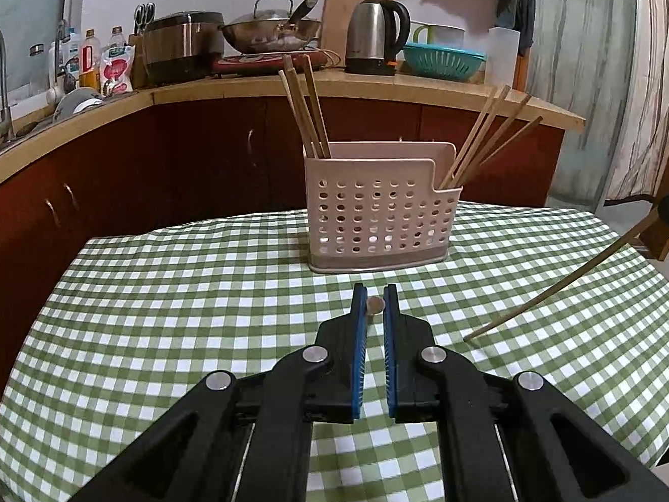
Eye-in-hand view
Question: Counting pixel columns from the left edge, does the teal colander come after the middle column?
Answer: yes

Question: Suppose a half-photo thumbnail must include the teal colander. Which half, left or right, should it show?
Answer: right

